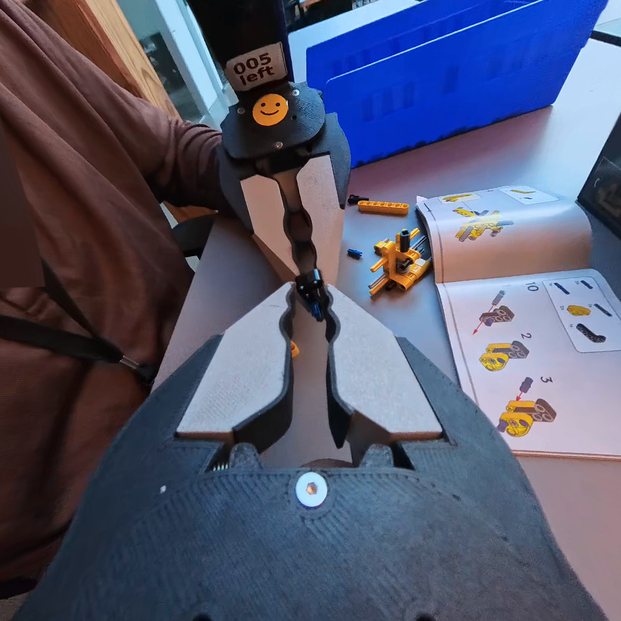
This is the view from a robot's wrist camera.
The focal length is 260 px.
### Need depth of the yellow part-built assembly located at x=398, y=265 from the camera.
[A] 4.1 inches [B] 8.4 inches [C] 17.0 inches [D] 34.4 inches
[B]

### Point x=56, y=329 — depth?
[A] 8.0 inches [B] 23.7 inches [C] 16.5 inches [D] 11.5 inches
[A]

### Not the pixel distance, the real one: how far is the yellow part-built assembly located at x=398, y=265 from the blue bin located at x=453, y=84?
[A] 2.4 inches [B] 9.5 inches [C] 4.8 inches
[B]

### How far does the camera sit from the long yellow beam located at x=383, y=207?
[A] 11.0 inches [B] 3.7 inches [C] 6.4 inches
[A]

